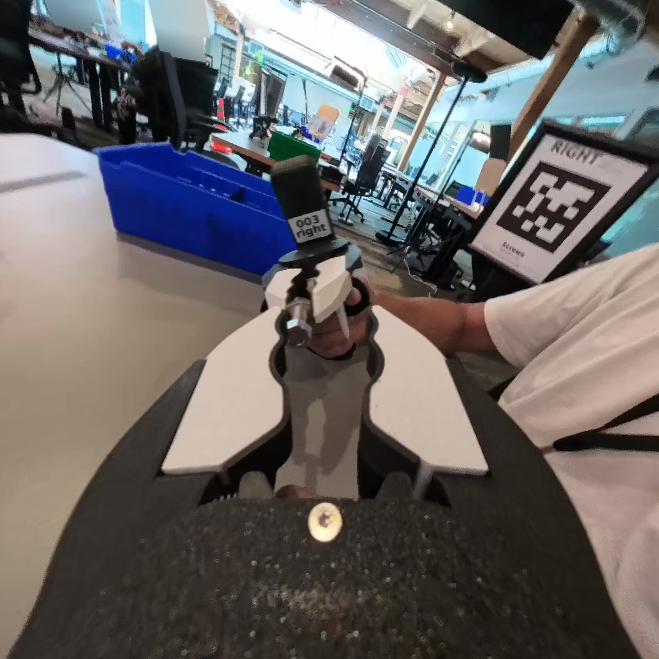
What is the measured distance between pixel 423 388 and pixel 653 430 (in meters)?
0.349

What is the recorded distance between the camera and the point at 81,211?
0.423 m

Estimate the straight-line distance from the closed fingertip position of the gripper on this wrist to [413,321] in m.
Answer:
0.323

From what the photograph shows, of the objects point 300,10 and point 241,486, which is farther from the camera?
point 300,10

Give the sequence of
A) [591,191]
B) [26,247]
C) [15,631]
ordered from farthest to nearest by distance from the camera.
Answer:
[591,191] > [26,247] > [15,631]

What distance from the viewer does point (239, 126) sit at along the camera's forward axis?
4841mm

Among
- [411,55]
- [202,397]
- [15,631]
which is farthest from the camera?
[411,55]

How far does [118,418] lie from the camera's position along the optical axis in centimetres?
21.3

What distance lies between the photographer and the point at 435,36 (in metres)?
4.753

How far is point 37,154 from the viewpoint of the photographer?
52.0 centimetres

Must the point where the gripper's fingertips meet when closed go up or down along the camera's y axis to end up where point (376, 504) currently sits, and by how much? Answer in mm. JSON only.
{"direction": "down", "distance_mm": 42}

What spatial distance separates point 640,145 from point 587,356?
1.624 ft

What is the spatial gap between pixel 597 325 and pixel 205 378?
0.463 meters

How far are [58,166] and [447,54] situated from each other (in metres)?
6.546

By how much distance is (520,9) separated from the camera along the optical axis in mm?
2913

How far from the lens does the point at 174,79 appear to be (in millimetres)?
1742

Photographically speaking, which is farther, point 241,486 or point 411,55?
point 411,55

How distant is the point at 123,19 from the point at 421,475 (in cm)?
719.6

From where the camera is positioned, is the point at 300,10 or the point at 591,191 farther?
the point at 300,10

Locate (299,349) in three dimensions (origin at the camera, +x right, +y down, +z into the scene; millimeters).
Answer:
(-38, 25, 347)

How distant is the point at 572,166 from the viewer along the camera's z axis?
0.587m

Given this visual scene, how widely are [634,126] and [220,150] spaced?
4.722m

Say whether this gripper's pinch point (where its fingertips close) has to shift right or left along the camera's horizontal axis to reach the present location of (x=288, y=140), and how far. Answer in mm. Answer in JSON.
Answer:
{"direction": "left", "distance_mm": 227}

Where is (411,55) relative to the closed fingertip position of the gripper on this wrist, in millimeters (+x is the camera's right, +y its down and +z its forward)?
(1457, -4871, 4774)

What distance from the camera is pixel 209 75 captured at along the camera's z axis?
90.85 inches

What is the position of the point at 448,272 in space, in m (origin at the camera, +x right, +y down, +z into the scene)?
(1.372, -0.661, 3.181)

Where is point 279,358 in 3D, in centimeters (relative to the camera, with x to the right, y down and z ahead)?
(-1.8, 1.0, 10.0)
